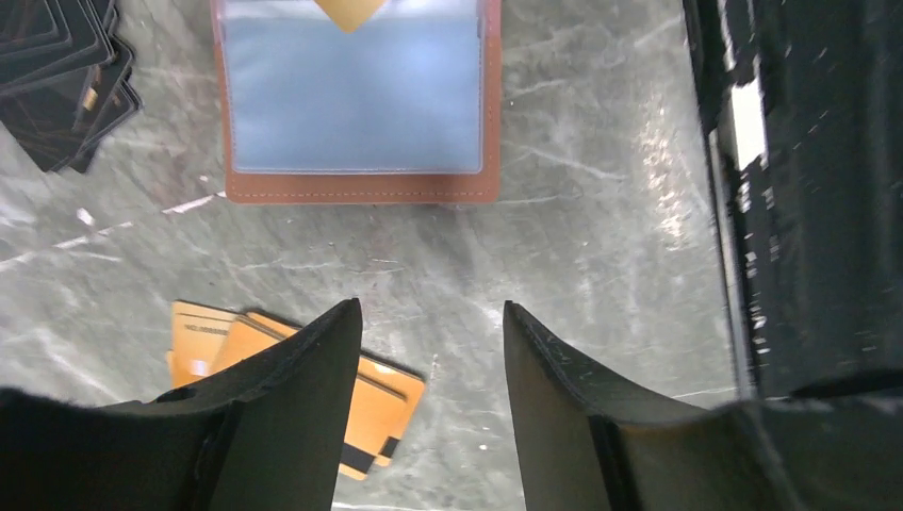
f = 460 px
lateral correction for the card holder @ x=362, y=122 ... Left.
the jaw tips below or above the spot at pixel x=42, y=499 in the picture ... Above.
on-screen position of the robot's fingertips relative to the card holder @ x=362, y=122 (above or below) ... Below.
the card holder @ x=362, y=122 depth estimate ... 178 millimetres.
